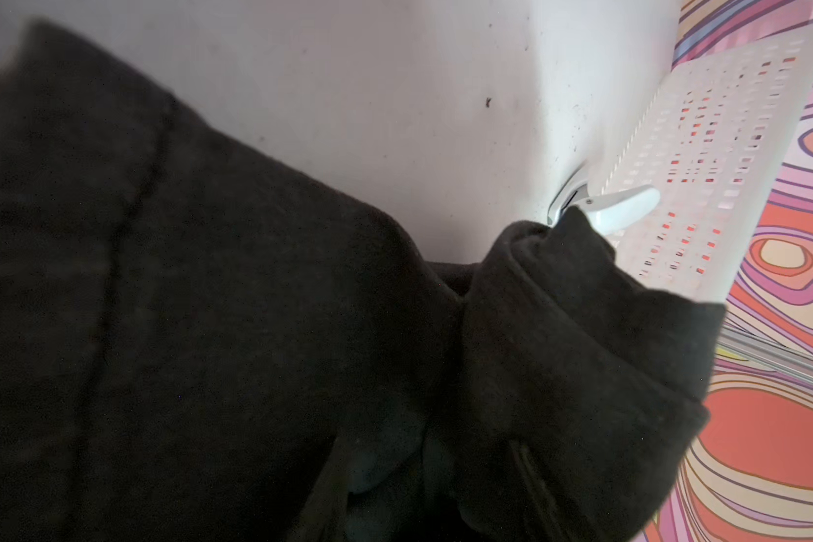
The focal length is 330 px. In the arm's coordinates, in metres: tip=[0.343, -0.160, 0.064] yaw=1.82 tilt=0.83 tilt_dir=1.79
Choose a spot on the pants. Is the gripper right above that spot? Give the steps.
Pants: pixel (210, 313)
Spot straight below the gripper: (381, 417)
Gap right in the image ≈ -0.032 m
Gap up in the image ≈ 0.048 m
Image right, in the arm's axes = (cos(yaw), sin(yaw)) = (cos(1.82), sin(1.82)) = (-0.247, 0.969)
Image up, in the arm's axes = (-sin(yaw), cos(yaw)) = (-0.969, -0.247)
Move = gap right × image right + gap up × image up = -0.032 × (-0.247, 0.969) + 0.048 × (-0.969, -0.247) = (-0.039, -0.043) m
Goal = tip + move = (0.343, -0.160) + (-0.039, -0.043) = (0.304, -0.203) m
Distance to move = √((-0.039)² + (-0.043)²) = 0.058 m
Lined up (within 0.02 m)? 0.058 ≥ 0.02, so no
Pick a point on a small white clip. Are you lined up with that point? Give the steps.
Small white clip: pixel (616, 209)
Spot straight below the gripper: (381, 417)
Gap right in the image ≈ 0.192 m
Gap up in the image ≈ 0.022 m
Image right, in the arm's axes = (cos(yaw), sin(yaw)) = (cos(1.82), sin(1.82)) = (-0.247, 0.969)
Image up, in the arm's axes = (-sin(yaw), cos(yaw)) = (-0.969, -0.247)
Move = gap right × image right + gap up × image up = 0.192 × (-0.247, 0.969) + 0.022 × (-0.969, -0.247) = (-0.069, 0.181) m
Goal = tip + move = (0.343, -0.160) + (-0.069, 0.181) = (0.274, 0.021) m
Distance to move = √((-0.069)² + 0.181²) = 0.194 m
Lined up (within 0.02 m)? 0.194 ≥ 0.02, so no
